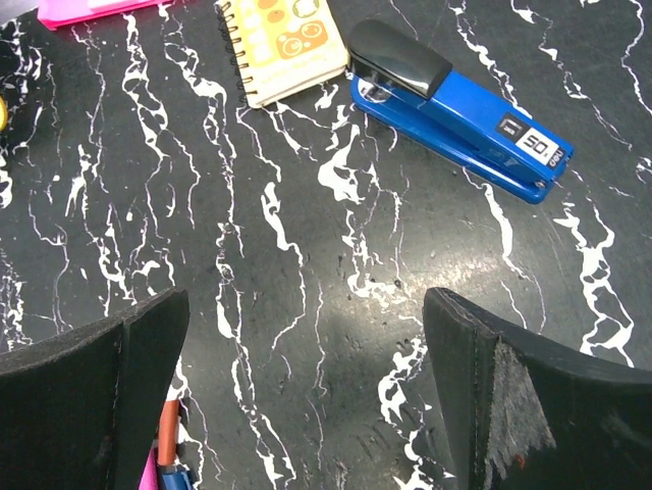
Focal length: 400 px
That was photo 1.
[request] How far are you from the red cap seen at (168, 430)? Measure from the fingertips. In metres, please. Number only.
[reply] 0.188
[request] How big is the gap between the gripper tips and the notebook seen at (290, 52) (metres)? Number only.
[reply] 0.223
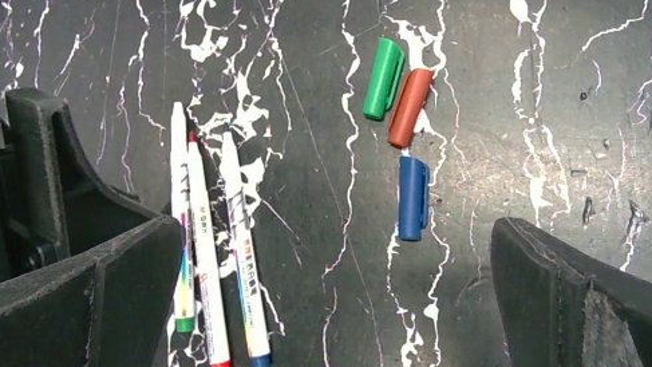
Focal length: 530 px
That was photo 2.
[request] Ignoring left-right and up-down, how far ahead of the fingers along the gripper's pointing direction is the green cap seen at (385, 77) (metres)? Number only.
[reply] 0.128
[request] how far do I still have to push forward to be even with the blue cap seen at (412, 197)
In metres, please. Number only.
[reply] 0.073
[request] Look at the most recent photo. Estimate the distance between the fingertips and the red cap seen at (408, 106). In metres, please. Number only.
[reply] 0.132
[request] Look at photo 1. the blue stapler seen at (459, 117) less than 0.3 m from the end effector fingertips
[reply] Yes
